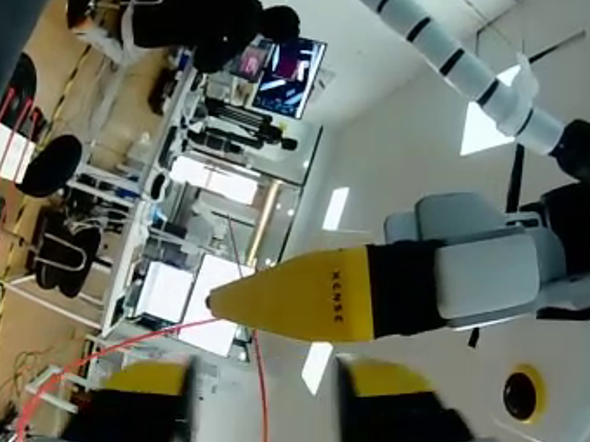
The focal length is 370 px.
**Question:** How far is the point at <21, 259> from me, looking through this camera?
A. 1.86 m
B. 1.16 m
**Answer:** A

**Question:** What's the range from the camera to the point at <373, 127>?
A. 4.67 m
B. 6.98 m
**Answer:** A

**Question:** Estimate depth: the point at <453, 143>.
A. 3.87 m
B. 1.86 m
C. 2.68 m
D. 5.58 m
**Answer:** C

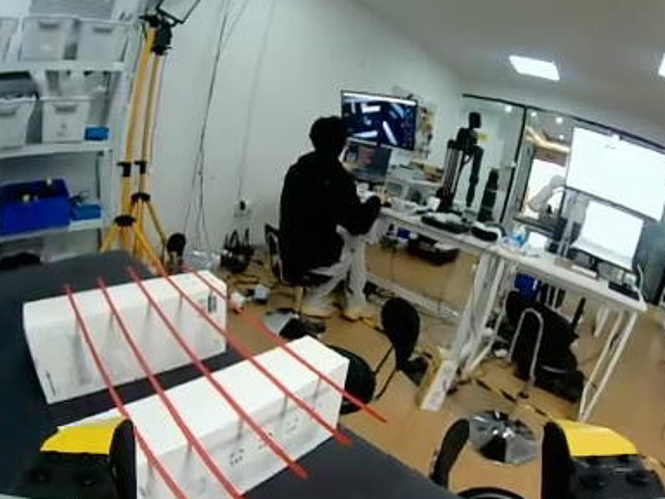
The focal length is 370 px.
**Question:** How far is the point at <354, 78> from me, looking through this camera?
A. 1.52 m
B. 2.35 m
C. 3.65 m
**Answer:** C

**Question:** What's the range from the camera to the point at <329, 340>?
A. 6.17 m
B. 2.96 m
C. 4.27 m
D. 2.05 m
**Answer:** D

**Question:** Estimate depth: the point at <357, 137>.
A. 2.62 m
B. 5.69 m
C. 1.20 m
**Answer:** A

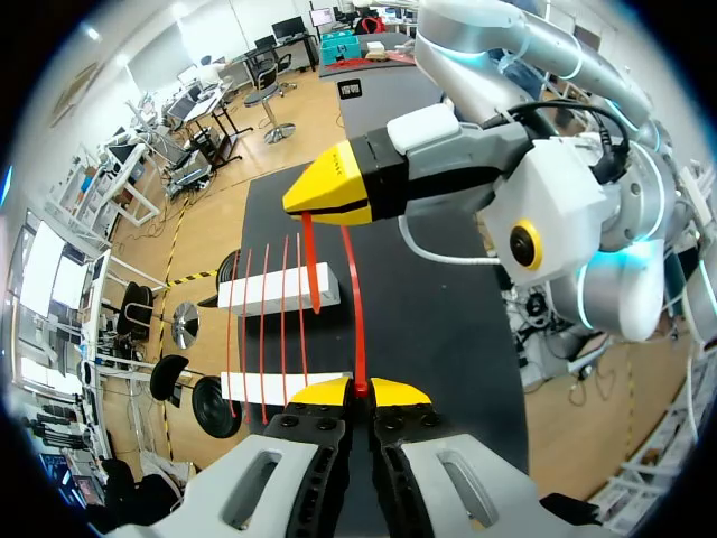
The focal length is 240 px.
**Question:** How far is the black table near <444, 325> from me, looking through this camera?
A. 0.15 m
B. 0.28 m
C. 0.08 m
D. 0.52 m
**Answer:** D

**Question:** What's the range from the camera to the point at <356, 435>?
A. 0.45 m
B. 0.84 m
C. 0.24 m
**Answer:** A

**Question:** Estimate depth: the point at <296, 129>.
A. 1.24 m
B. 3.60 m
C. 6.15 m
D. 2.11 m
**Answer:** D

